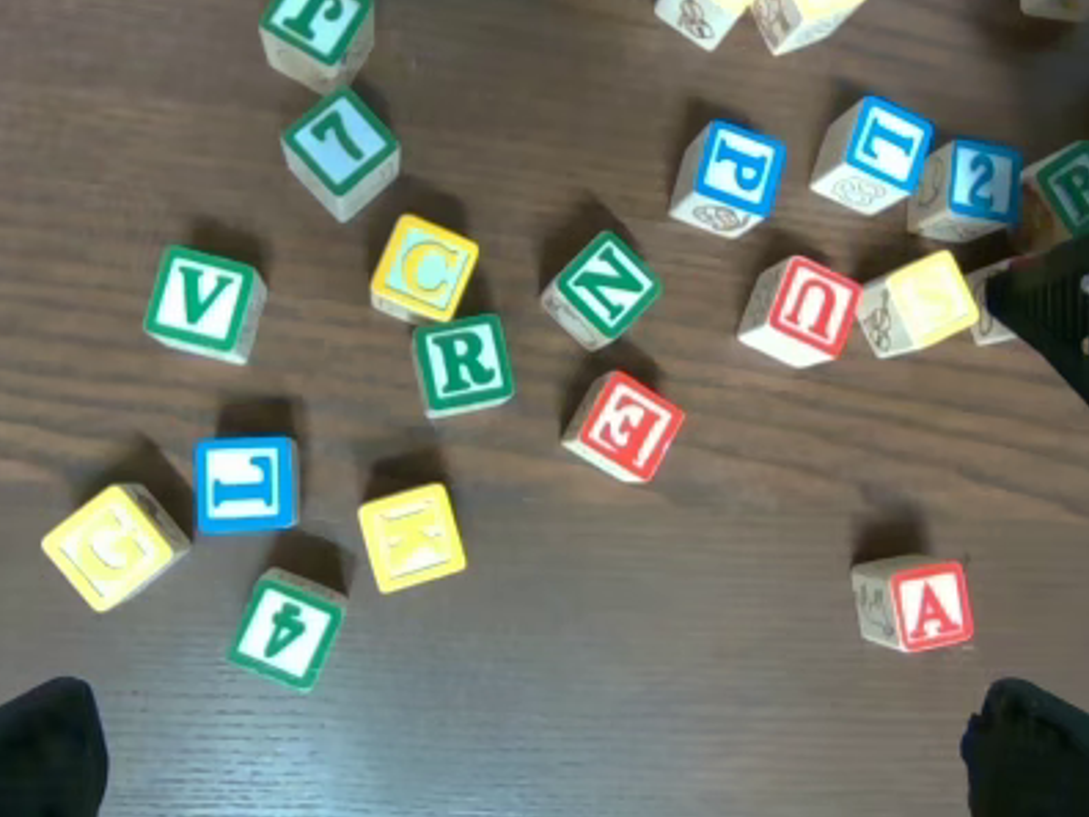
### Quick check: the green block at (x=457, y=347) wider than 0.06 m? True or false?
False

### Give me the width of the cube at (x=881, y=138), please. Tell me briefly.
The cube at (x=881, y=138): about 0.039 m.

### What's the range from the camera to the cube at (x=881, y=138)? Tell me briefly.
Somewhere near 0.338 m.

